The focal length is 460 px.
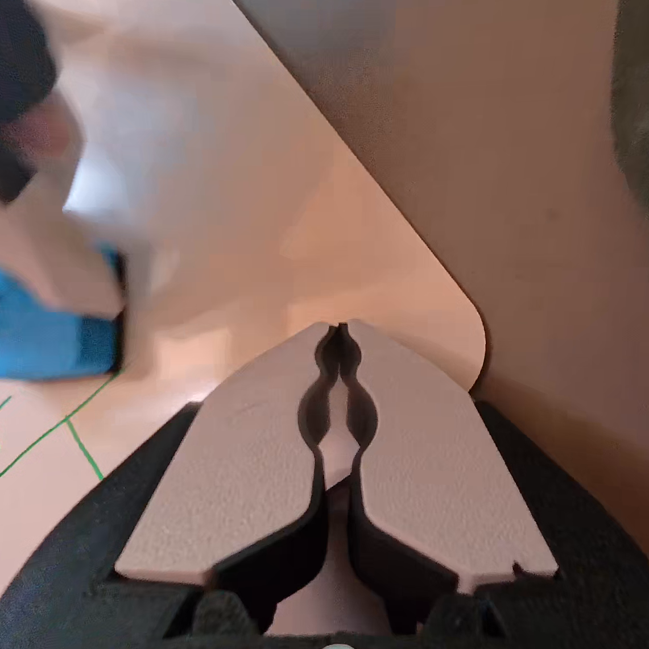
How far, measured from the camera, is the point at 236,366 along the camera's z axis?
159 mm

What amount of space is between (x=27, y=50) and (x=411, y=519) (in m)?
0.136

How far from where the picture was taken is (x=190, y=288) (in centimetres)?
17.2

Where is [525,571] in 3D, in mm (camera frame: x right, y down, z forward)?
(28, 35, 61)

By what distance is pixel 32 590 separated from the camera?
6.0cm

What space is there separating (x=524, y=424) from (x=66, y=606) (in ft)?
0.377

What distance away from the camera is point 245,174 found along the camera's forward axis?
17.5cm

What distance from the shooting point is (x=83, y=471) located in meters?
0.169

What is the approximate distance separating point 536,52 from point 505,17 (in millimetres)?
17

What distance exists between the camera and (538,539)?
65 mm

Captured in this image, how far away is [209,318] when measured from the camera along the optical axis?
0.167 metres

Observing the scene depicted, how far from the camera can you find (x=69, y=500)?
0.168 m

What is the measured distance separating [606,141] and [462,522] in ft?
0.415

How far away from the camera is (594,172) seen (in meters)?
0.138

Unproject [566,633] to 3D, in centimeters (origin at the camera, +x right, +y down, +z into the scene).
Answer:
(3.0, 3.9, 5.3)

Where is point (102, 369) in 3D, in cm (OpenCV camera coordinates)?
(-7.9, 1.7, 16.5)
